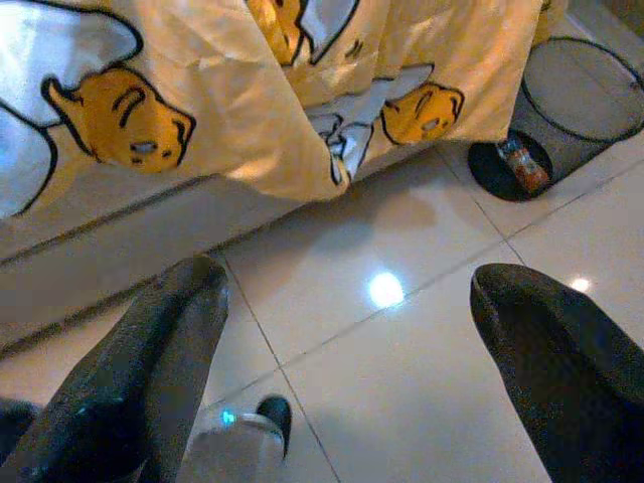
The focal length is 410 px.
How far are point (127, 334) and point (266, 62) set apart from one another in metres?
0.33

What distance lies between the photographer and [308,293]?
29.76 inches

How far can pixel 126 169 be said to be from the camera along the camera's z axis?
0.45 meters

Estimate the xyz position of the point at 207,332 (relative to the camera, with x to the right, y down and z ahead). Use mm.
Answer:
(-24, 20, 88)

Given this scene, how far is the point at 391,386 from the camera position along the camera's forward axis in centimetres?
70.6

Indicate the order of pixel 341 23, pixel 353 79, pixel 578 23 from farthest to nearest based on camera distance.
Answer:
pixel 578 23
pixel 353 79
pixel 341 23

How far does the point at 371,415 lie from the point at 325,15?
59.7cm

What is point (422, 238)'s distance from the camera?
32.37 inches

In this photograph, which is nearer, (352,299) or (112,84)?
(112,84)

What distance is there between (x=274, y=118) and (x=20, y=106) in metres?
0.20

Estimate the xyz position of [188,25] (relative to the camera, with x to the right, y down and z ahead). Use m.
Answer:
(-0.102, -0.163, 0.313)

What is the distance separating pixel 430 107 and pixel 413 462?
1.871ft

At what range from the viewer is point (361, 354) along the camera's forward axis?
723 mm

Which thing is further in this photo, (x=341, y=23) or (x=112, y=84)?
(x=341, y=23)

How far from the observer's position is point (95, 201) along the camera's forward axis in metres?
0.47

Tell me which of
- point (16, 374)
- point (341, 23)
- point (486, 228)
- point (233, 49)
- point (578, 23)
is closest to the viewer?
point (233, 49)

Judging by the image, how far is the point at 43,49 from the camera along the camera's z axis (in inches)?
11.74

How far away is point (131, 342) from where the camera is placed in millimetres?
65

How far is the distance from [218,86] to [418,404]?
1.959 ft

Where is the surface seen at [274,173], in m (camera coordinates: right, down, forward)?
(-0.054, -0.073, 0.464)

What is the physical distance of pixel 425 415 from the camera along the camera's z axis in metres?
0.69

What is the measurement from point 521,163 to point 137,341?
0.89 meters

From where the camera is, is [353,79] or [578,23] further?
[578,23]
